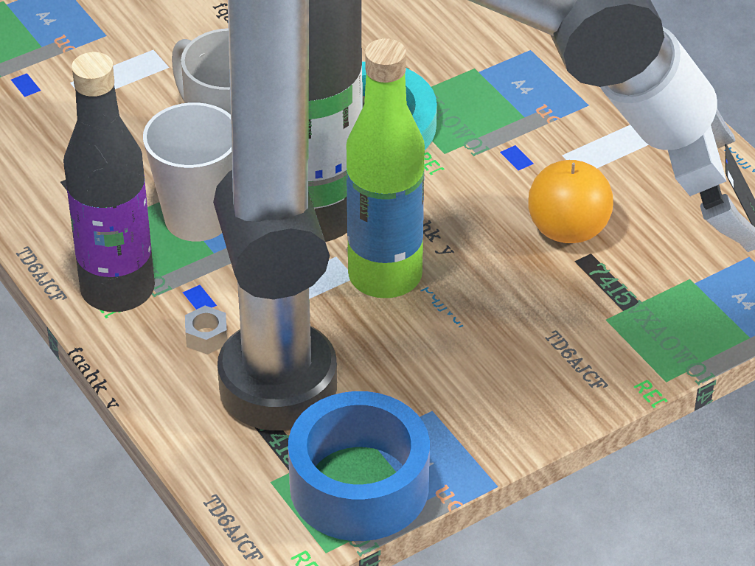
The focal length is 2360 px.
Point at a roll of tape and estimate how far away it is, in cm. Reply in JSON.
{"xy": [359, 501], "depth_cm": 168.2}
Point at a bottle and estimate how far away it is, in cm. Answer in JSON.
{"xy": [385, 180], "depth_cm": 179.4}
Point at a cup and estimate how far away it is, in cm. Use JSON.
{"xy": [189, 166], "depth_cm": 185.7}
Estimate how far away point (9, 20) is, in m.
2.129
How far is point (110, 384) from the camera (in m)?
1.822
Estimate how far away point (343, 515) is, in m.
1.696
